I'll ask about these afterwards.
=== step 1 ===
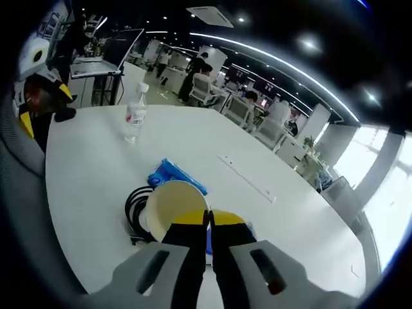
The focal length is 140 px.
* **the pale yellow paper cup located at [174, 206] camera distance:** 5.4 inches.
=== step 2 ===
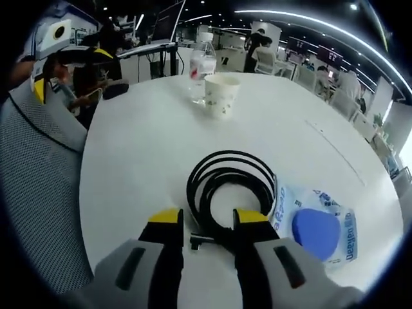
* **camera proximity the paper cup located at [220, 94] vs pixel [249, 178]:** Pixel [249, 178].
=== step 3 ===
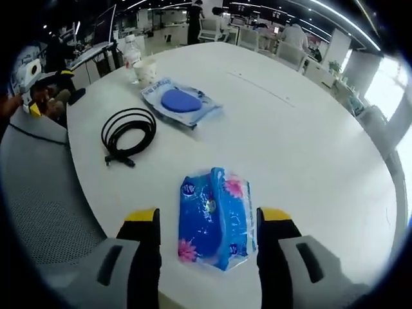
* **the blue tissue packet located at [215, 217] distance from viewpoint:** 6.0 inches.
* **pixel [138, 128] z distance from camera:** 10.3 inches.
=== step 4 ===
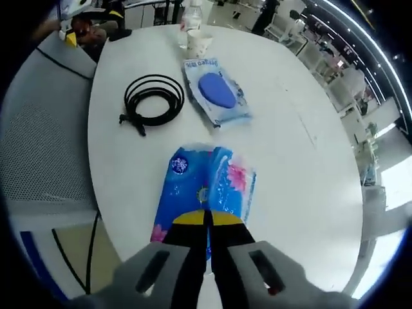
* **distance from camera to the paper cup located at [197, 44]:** 10.6 inches.
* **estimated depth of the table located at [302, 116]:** 14.8 inches.
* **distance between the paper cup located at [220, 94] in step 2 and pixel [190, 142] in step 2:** 4.1 inches.
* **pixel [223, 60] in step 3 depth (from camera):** 21.2 inches.
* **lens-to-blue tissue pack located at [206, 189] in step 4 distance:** 4.8 inches.
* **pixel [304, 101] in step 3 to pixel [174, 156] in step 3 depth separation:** 7.3 inches.
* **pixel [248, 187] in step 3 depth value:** 8.2 inches.
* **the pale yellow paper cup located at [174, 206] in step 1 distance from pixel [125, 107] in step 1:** 22.5 inches.
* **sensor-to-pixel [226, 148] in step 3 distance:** 9.9 inches.
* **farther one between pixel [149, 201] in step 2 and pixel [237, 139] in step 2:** Pixel [237, 139] in step 2.
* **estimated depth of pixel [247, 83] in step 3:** 16.4 inches.
